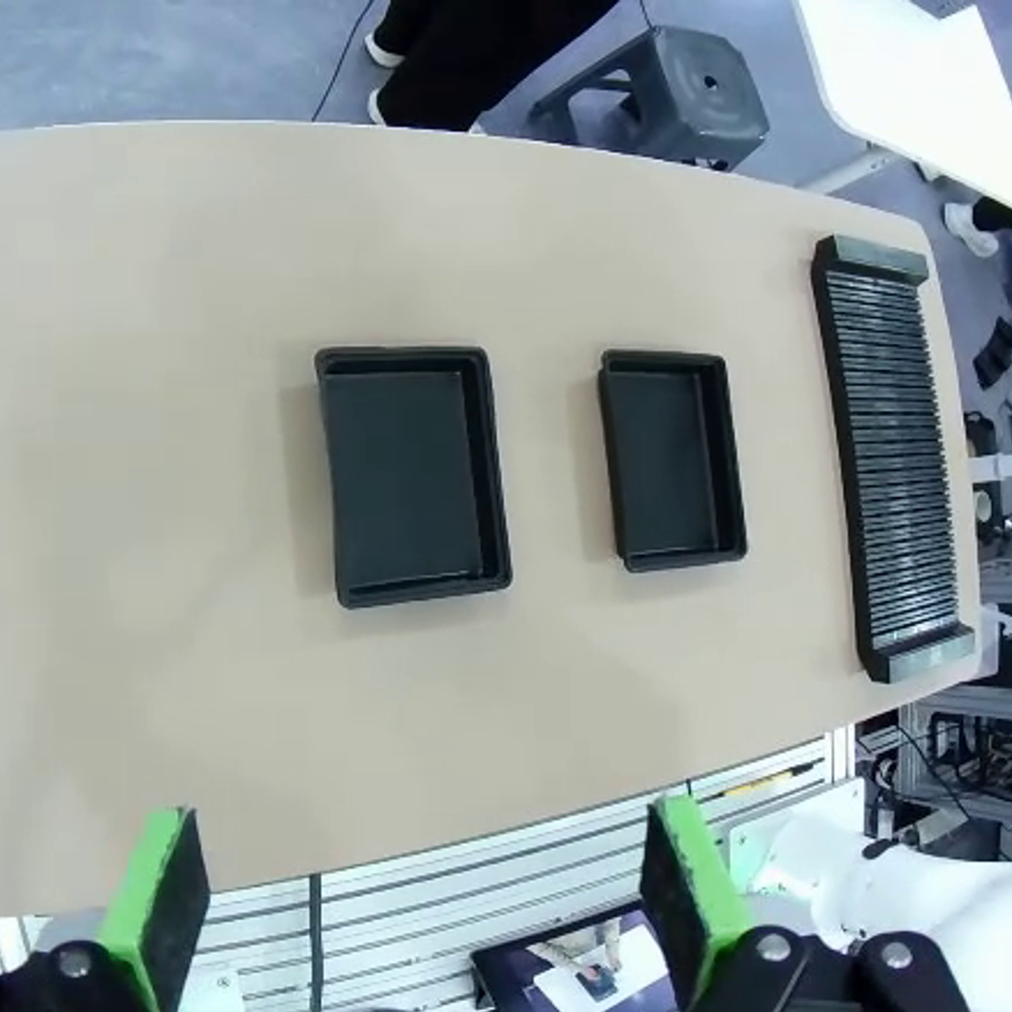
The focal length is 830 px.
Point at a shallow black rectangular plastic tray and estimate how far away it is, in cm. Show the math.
Position in the image: (410, 414)
Opposite edges: (331, 479), (497, 465)
Size in the image = sqrt((497 - 331)^2 + (479 - 465)^2) = 167 px
Real size ≈ 12.9 cm
Depth = focal length * real size / size in the image = 830 * 12.9 / 167 = 64.1 cm
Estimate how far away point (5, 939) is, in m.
0.647
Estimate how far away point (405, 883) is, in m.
0.785
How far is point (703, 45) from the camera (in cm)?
137.1
